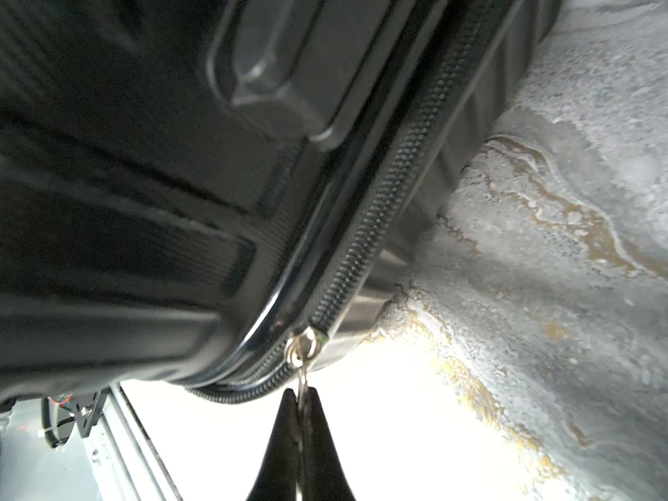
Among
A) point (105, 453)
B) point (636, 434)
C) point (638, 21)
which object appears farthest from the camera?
point (105, 453)

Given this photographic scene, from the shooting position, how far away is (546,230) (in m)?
0.15

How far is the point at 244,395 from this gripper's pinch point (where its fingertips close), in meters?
0.03

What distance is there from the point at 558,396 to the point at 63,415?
1.776 ft

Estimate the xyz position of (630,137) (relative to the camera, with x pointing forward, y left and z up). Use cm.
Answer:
(14.0, -13.2, 4.7)

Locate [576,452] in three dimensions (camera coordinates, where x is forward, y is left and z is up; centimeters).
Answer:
(12.8, -9.9, -7.8)

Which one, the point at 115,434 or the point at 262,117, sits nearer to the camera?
the point at 262,117

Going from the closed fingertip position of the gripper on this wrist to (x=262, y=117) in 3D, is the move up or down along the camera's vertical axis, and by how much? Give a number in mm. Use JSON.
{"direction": "up", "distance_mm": 76}

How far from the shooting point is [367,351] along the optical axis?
0.18m

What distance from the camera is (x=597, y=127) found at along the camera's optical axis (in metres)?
0.15

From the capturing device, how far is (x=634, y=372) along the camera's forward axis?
12.4 centimetres

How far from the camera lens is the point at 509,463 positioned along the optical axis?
0.449 ft

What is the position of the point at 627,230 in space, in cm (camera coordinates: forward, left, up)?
(13.4, -12.5, 0.8)

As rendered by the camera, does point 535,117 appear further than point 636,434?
Yes

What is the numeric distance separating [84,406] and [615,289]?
504 millimetres

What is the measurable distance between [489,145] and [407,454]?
16.5 cm

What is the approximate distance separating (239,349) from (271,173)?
2.58 inches

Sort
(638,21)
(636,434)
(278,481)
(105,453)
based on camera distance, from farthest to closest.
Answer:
1. (105,453)
2. (638,21)
3. (636,434)
4. (278,481)

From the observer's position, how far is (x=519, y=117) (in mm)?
162

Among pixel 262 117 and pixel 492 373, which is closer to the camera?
pixel 262 117

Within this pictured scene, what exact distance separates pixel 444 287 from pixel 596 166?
0.09 metres

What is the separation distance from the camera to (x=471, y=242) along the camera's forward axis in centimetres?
16.2

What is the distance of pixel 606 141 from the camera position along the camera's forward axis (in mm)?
143

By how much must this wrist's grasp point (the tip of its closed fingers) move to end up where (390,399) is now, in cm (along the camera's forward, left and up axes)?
(7.2, -4.1, -3.0)

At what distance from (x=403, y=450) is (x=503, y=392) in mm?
60

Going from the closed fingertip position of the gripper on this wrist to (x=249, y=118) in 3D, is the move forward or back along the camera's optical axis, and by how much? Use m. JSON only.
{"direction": "back", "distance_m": 0.038}

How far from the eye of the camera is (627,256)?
0.13 metres
